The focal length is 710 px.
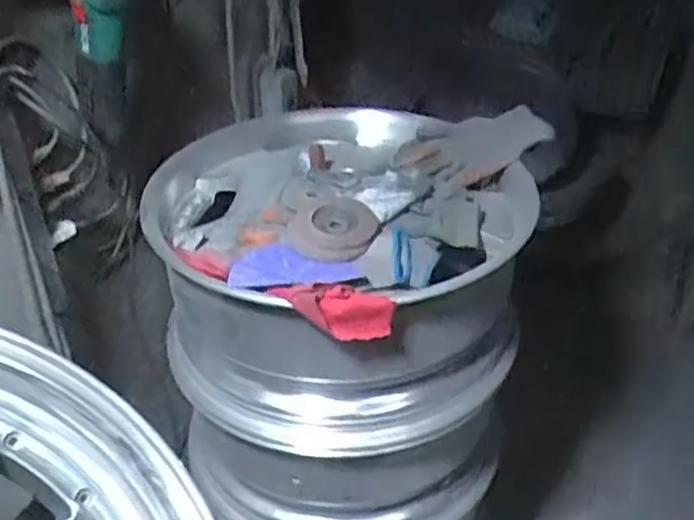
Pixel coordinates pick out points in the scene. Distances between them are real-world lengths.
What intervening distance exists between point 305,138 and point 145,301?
1.174 ft

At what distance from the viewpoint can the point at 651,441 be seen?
5.494ft

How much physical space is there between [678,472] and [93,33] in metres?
1.587

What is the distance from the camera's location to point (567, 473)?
1.621m

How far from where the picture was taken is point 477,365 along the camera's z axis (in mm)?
866

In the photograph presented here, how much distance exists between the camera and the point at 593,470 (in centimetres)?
161.5

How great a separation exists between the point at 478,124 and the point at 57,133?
55.3cm

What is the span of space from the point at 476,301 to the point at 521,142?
0.279 meters

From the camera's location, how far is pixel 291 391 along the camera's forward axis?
83.0 centimetres

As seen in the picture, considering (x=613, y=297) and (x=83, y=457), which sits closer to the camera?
(x=83, y=457)

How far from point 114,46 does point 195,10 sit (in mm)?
250

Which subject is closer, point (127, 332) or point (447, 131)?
point (447, 131)

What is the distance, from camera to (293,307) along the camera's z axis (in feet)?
2.351

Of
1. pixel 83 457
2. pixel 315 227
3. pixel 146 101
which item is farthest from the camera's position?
pixel 146 101

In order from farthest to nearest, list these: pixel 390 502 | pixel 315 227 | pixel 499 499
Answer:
pixel 499 499 → pixel 390 502 → pixel 315 227

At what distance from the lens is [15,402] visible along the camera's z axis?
50.5 centimetres

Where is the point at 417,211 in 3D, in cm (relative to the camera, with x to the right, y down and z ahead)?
(8.6, -5.9, 86.1)

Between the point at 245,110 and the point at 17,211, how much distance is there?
1.637ft

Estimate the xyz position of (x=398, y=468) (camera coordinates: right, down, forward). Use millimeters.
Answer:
(68, 274, 930)

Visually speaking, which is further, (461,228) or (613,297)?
(613,297)

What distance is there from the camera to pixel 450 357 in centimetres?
83.8

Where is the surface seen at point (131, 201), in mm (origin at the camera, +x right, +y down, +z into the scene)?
(-314, -85, 1030)

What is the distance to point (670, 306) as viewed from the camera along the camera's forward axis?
162.6cm
